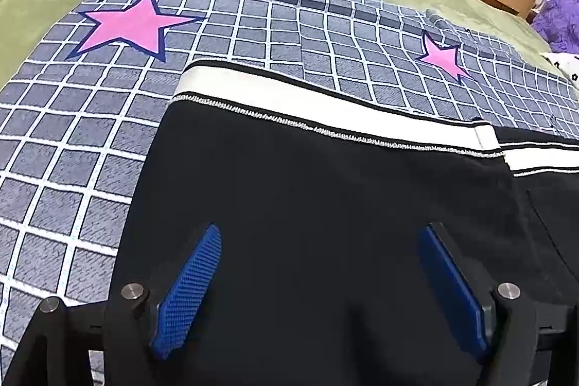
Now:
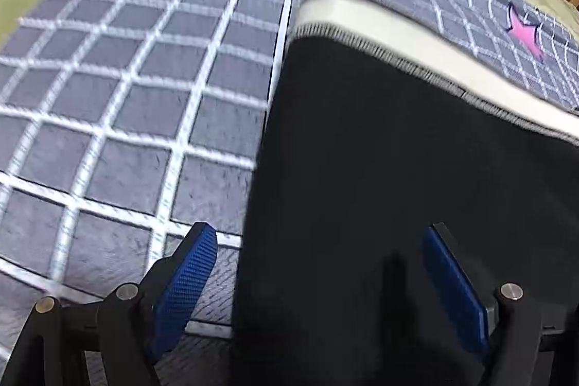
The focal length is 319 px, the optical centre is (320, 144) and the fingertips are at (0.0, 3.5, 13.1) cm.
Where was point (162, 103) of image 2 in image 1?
[81, 162]
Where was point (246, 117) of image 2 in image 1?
[135, 168]
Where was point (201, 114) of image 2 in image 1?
[104, 168]
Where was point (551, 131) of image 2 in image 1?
[425, 145]
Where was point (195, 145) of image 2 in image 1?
[98, 190]
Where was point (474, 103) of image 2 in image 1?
[328, 134]
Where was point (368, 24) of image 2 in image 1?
[224, 84]
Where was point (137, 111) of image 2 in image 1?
[64, 169]
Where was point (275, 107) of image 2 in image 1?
[150, 159]
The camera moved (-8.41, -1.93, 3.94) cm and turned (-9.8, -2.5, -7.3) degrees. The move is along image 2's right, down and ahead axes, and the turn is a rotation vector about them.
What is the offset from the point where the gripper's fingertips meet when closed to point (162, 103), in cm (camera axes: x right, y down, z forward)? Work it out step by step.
Match in image 1: (81, 162)
Lens distortion: too large to triangulate
Depth by eye: about 15.3 cm
Right of the camera: about -8.4 cm
Down from the camera: about -2.2 cm
From the fingertips = (right, down, depth) - fingertips = (-8.4, -2.2, 15.3) - (0.0, 3.5, 13.1) = (-8.4, -5.7, 2.2) cm
Between the fingers? no
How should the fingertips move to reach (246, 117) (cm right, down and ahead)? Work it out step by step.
Match in image 1: (135, 168)
Lens distortion: too large to triangulate
Depth by eye: about 16.7 cm
Right of the camera = (x - centre x) * depth / focal length = (246 - 320) * 16.7 / 319 = -3.9 cm
Down from the camera = (y - centre y) * depth / focal length = (117 - 144) * 16.7 / 319 = -1.4 cm
From the fingertips = (right, down, depth) - fingertips = (-3.9, -1.4, 16.7) - (0.0, 3.5, 13.1) = (-3.9, -4.9, 3.6) cm
Between the fingers? no
